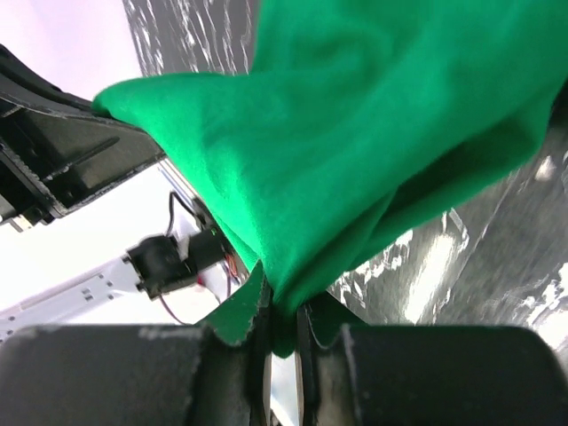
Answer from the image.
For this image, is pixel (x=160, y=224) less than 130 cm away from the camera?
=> yes
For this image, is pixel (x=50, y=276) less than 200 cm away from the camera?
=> yes
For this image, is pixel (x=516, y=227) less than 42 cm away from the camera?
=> yes
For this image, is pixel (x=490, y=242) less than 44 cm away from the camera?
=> yes
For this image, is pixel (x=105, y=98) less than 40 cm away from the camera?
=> yes
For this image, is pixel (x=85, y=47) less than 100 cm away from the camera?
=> yes
